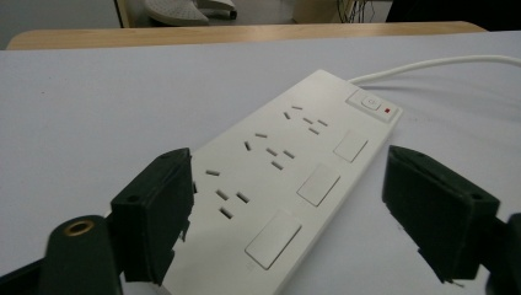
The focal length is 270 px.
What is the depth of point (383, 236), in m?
0.166
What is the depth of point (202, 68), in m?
0.273
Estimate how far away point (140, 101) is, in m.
0.226
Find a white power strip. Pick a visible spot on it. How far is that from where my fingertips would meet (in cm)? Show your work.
Where the fingertips would meet: at (283, 165), depth ≈ 11.4 cm
White power strip: at (277, 172), depth ≈ 15.9 cm
Ahead = object depth - fingertip depth = 15.9 - 11.4 = 4.5 cm
Right of the fingertips ≈ 0.0 cm
Down from the fingertips ≈ 0.7 cm
Straight-line distance = sqrt(ahead^2 + right^2 + down^2) = sqrt(4.5^2 + 0.0^2 + 0.7^2) = 4.6 cm
